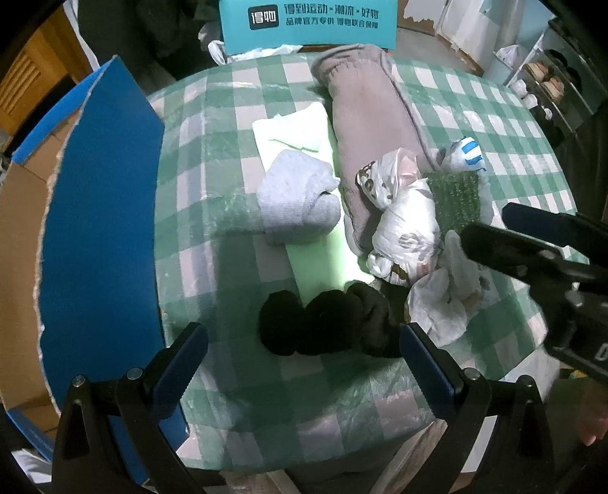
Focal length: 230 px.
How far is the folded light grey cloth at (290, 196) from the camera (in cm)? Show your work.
Actual size ≈ 5.2 cm
Opposite edges: (257, 198), (334, 194)
Size in pixels = √((334 − 257)² + (198 − 194)²) = 77 px
Depth = focal length × actual size ÷ size in pixels = 230 × 5.2 ÷ 77 = 15.5 cm
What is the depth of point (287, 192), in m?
0.15
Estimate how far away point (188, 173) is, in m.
0.18
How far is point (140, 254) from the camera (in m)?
0.15
